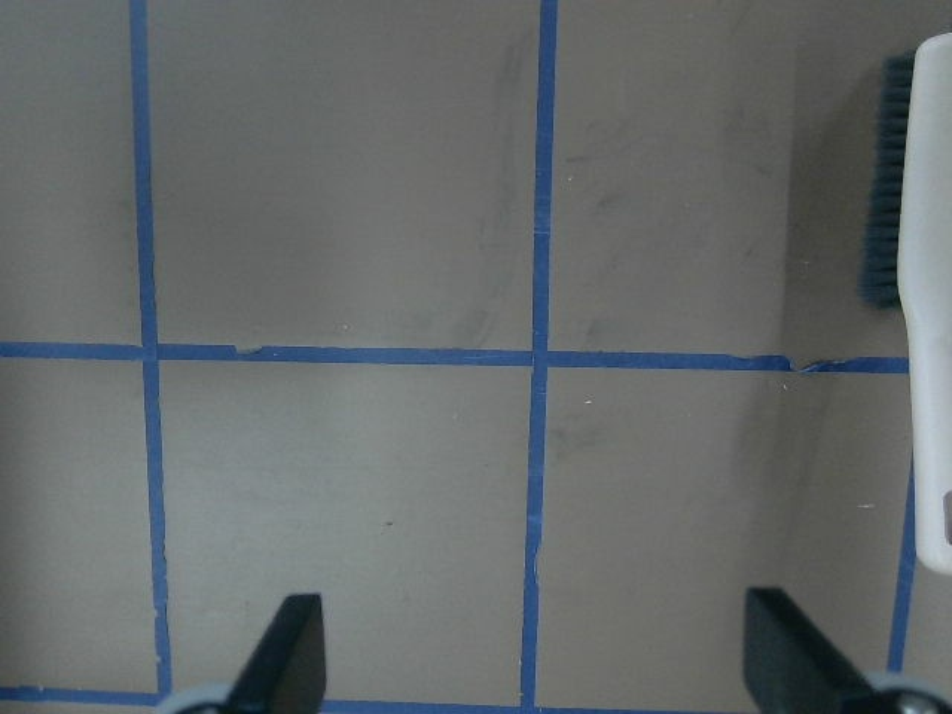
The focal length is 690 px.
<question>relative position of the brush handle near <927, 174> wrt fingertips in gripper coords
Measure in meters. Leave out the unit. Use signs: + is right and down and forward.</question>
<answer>(0.221, -0.135, 0.209)</answer>
